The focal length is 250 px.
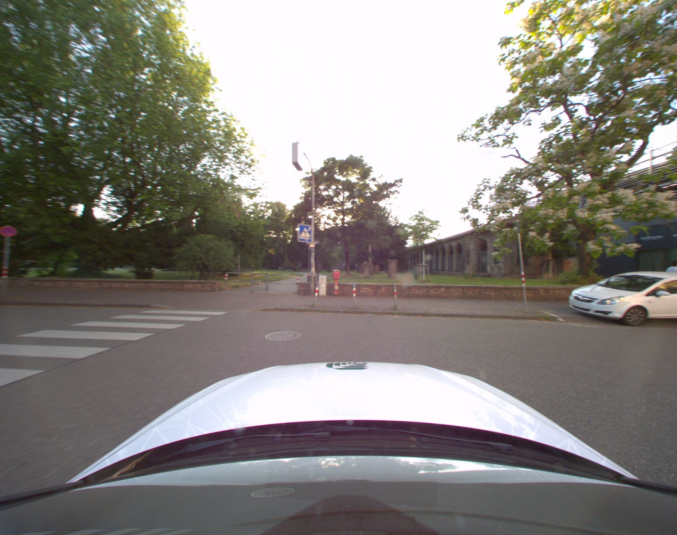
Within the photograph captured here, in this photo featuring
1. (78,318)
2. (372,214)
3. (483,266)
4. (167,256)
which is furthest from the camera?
(483,266)

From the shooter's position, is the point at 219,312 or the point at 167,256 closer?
the point at 219,312

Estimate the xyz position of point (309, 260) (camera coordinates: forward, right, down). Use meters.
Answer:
(54.42, -7.36, -1.16)

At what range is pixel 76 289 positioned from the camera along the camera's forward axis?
14123mm

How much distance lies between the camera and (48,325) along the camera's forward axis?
22.5 ft

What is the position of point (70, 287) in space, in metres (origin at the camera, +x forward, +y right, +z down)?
(14.18, -15.29, 1.20)

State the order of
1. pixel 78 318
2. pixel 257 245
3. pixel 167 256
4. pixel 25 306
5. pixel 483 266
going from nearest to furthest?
1. pixel 78 318
2. pixel 25 306
3. pixel 167 256
4. pixel 257 245
5. pixel 483 266

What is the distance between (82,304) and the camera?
10.2m

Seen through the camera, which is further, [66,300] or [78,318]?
[66,300]

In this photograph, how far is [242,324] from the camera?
6900 millimetres

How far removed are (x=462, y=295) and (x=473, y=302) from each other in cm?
108

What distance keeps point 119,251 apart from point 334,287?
13280 mm

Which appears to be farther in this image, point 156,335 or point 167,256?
point 167,256

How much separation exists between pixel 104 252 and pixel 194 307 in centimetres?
915

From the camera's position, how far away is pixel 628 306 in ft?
24.5

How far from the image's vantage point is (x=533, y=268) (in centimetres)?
2532

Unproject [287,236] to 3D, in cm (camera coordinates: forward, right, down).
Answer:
(7722, -1707, -905)

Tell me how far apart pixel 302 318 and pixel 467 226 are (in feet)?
27.4

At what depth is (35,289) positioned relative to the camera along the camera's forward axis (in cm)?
1445

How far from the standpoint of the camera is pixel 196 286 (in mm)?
13283

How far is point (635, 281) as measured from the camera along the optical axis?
876cm

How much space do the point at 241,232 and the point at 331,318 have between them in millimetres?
19106

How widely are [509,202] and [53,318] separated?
15558mm
